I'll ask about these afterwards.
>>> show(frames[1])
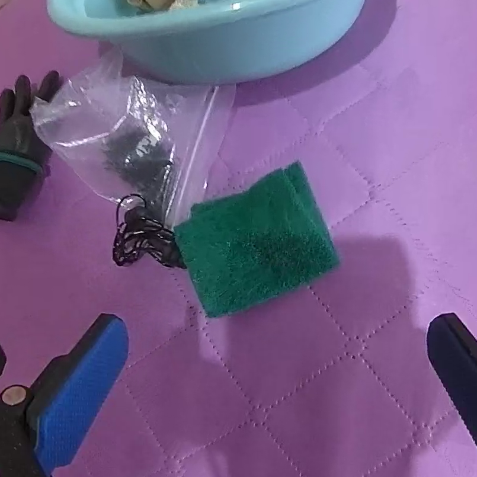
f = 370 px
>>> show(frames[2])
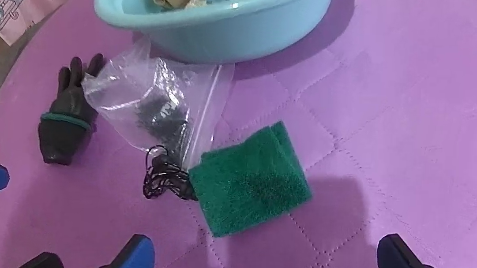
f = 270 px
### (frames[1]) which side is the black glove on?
Left

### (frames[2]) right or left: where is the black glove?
Left

